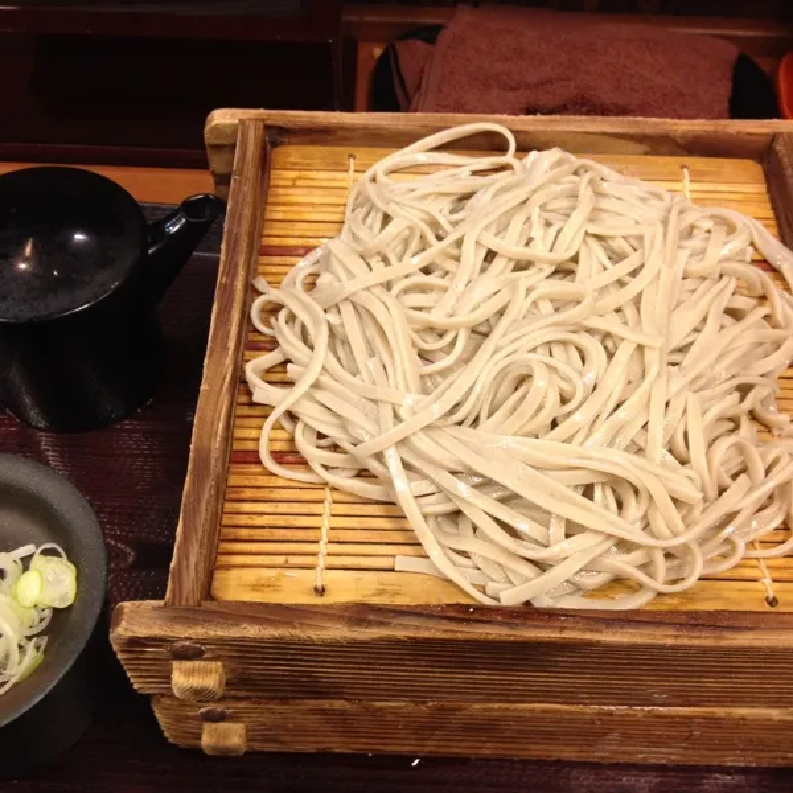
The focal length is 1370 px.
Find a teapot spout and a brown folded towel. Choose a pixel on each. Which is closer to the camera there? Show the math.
Teapot spout: pixel (177, 241), depth ≈ 46.4 cm
Brown folded towel: pixel (567, 68), depth ≈ 63.2 cm
Compare the depths: 46.4 < 63.2
Answer: teapot spout
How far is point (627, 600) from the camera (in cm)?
39.3
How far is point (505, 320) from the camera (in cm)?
43.7
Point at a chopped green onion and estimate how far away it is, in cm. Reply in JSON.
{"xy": [56, 580], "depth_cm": 41.0}
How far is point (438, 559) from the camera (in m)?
0.396
